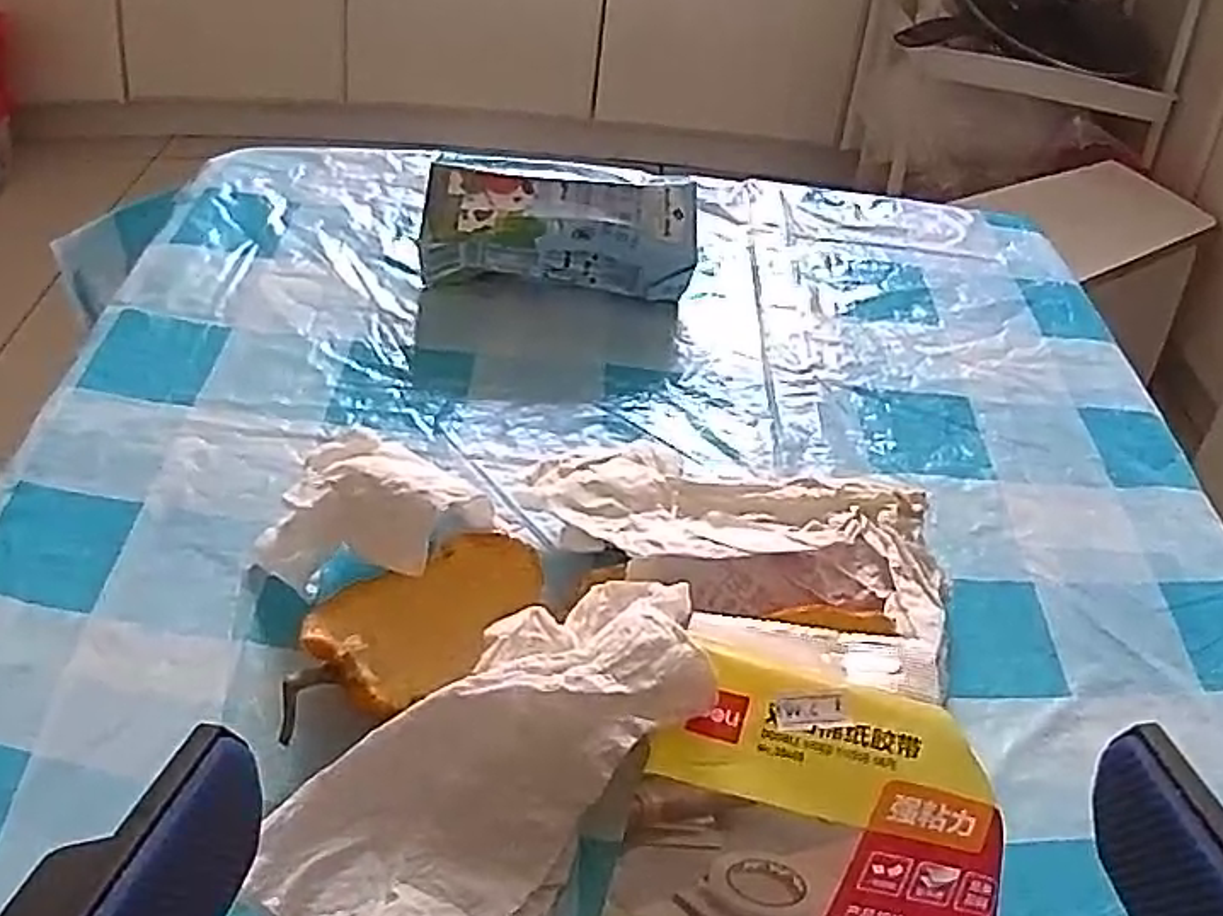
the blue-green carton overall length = 12.5 centimetres
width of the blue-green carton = 5.7 centimetres
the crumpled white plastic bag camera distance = 26.1 centimetres
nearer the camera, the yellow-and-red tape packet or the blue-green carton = the yellow-and-red tape packet
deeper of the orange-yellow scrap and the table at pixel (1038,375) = the table
